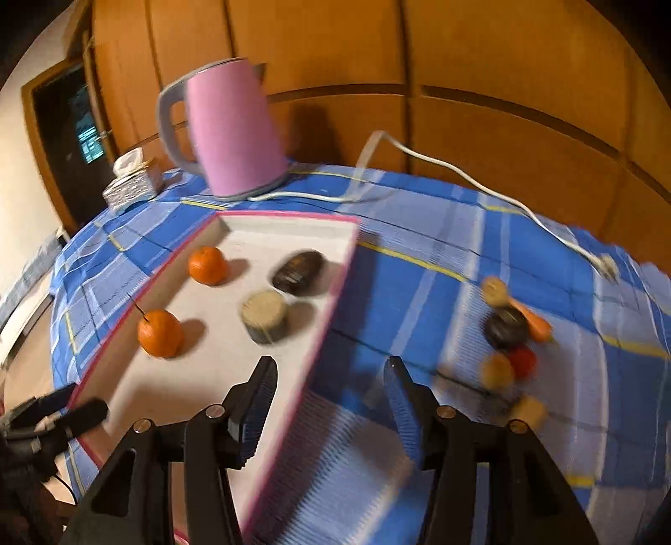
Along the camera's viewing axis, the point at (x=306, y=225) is 27 centimetres out.
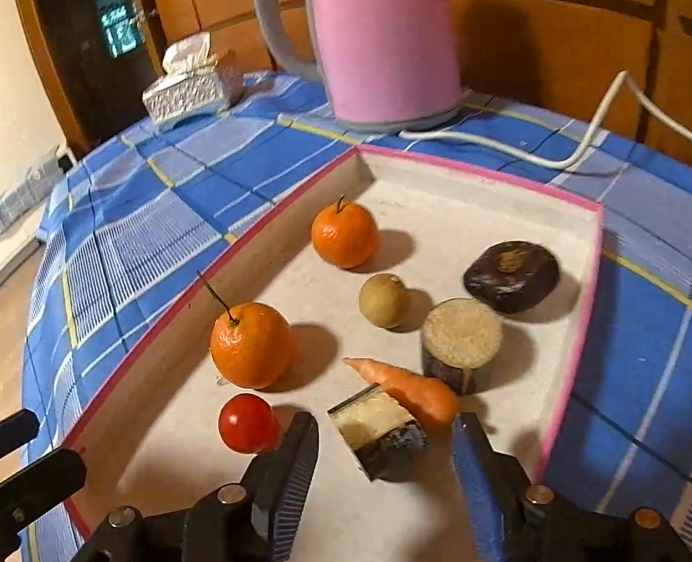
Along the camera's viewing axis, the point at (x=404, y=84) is 33 centimetres out.
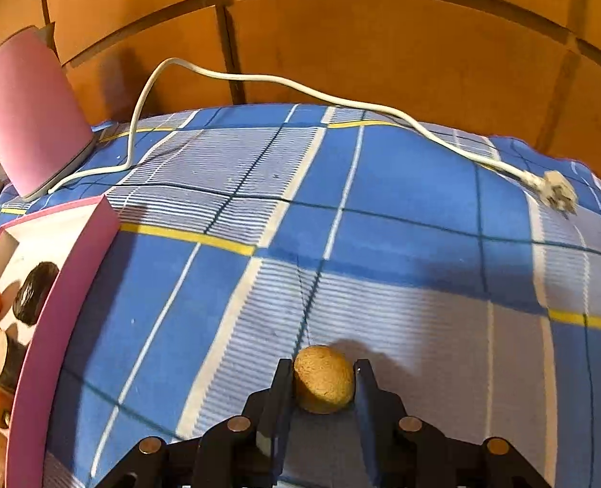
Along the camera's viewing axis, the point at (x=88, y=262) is 16 centimetres out.
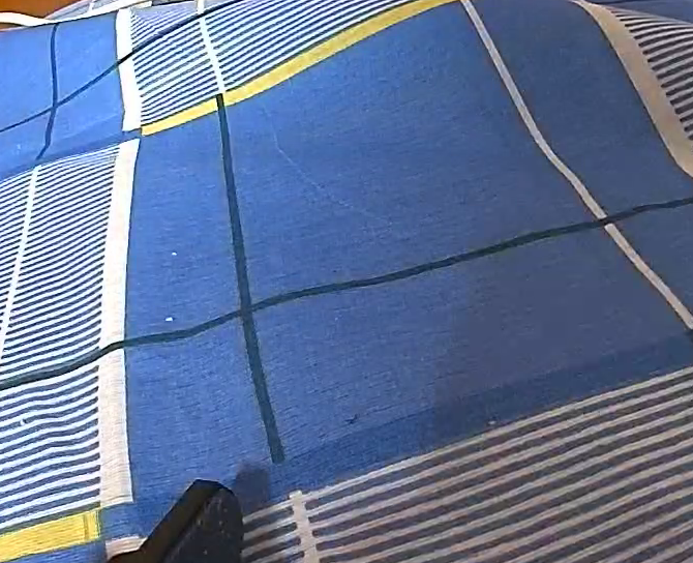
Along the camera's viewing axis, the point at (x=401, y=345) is 14 centimetres out.
